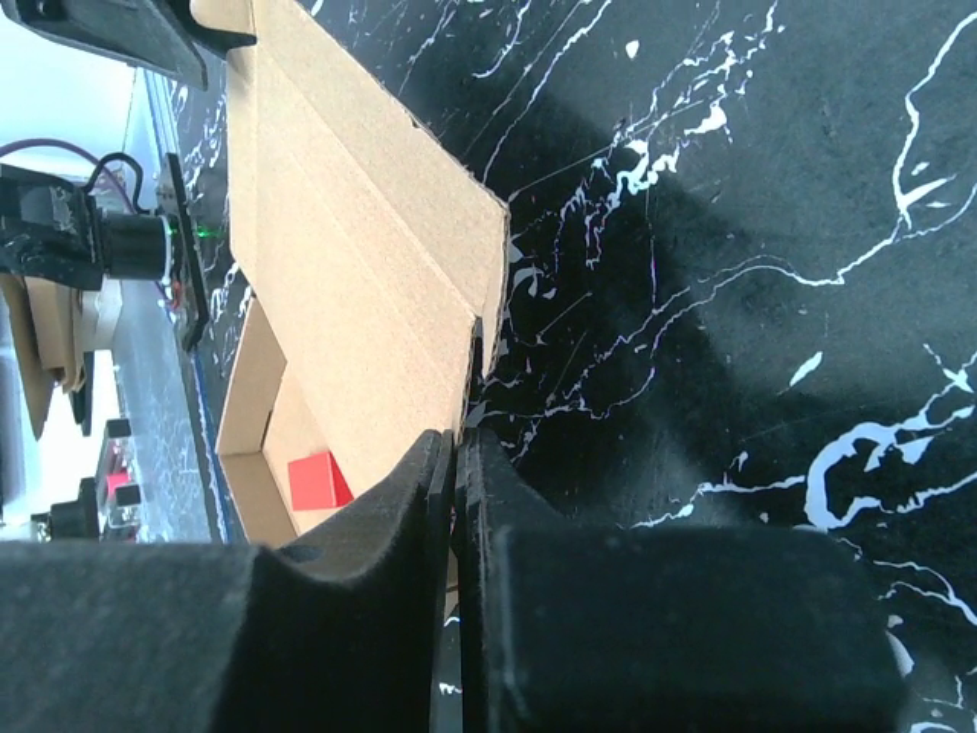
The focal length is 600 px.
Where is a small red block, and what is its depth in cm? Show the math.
Pixel: (316, 484)
Edge pixels: (316, 454), (322, 509)
Apparent span = √((322 - 316)² + (509 - 454)²) = 55 px
True span ≈ 3.0 cm
Distance = focal length × true span / apparent span = 600 × 3.0 / 55 = 32.7 cm
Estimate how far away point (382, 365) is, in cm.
19.7
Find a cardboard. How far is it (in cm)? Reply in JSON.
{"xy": [368, 240], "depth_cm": 19.5}
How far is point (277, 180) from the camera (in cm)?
25.5
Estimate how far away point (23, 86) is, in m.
0.71
